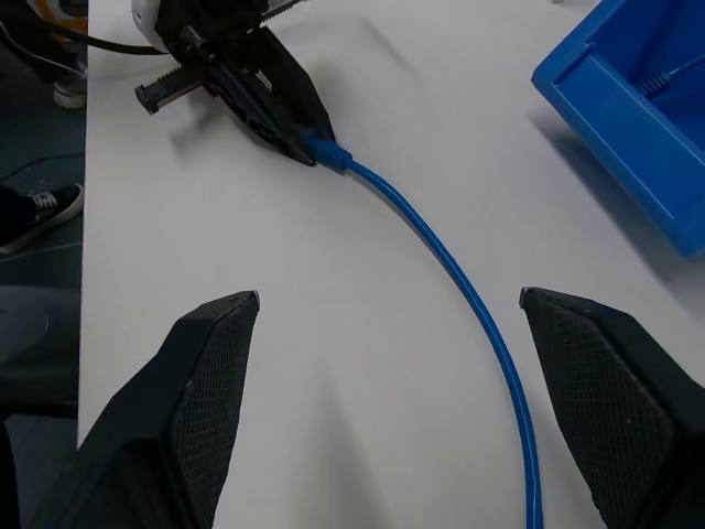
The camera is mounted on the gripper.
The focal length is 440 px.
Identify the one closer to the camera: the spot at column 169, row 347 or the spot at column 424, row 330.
The spot at column 169, row 347

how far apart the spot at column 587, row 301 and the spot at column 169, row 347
7.7 cm

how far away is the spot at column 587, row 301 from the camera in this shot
8.3 cm

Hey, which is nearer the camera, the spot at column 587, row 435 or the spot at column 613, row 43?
The spot at column 587, row 435

